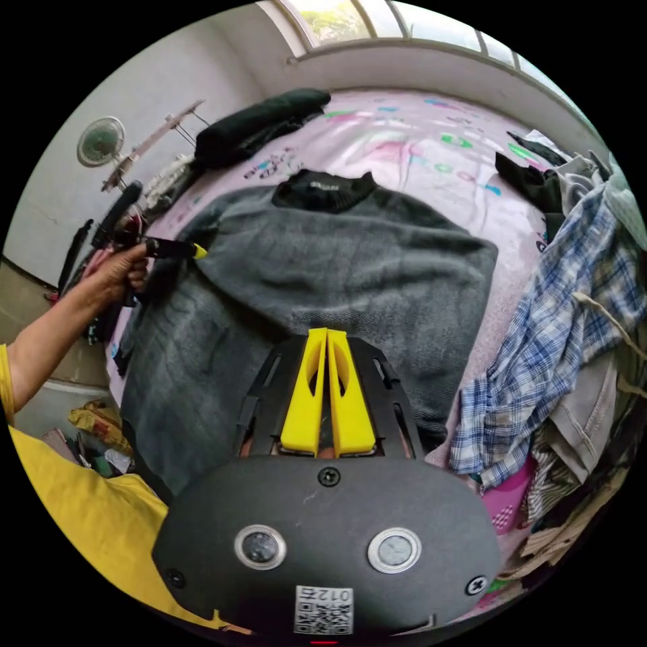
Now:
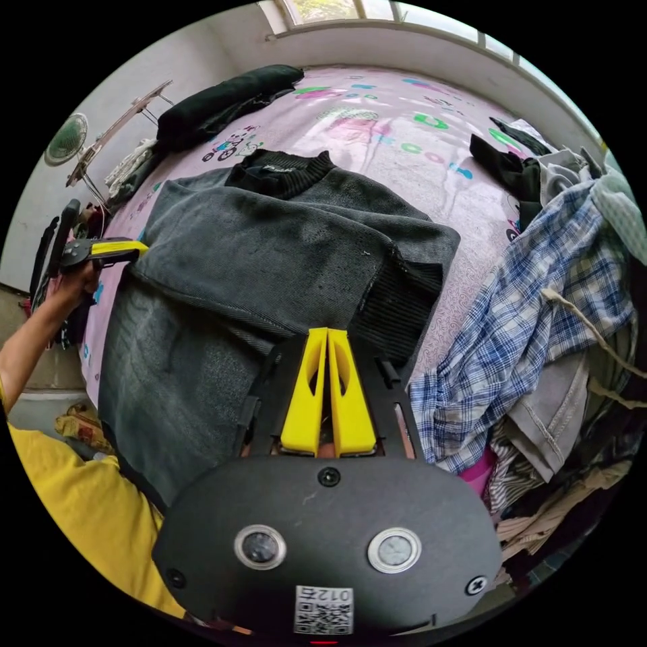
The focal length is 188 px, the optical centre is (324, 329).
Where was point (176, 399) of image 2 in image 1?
[214, 402]
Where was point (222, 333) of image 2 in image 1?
[272, 337]
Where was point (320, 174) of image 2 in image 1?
[366, 192]
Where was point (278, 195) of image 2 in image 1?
[327, 210]
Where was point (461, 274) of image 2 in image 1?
[501, 284]
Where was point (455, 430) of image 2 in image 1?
[505, 434]
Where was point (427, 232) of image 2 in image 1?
[470, 245]
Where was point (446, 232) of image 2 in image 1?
[486, 244]
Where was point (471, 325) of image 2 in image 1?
[515, 330]
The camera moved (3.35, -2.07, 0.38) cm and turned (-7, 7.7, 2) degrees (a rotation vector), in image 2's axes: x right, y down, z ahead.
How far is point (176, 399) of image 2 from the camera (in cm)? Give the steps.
Same point in image 1: (214, 402)
Lens distortion: too large to triangulate
Depth ≈ 22.2 cm
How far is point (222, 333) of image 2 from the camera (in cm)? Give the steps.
Same point in image 1: (272, 337)
Lens distortion: too large to triangulate
Depth ≈ 22.2 cm
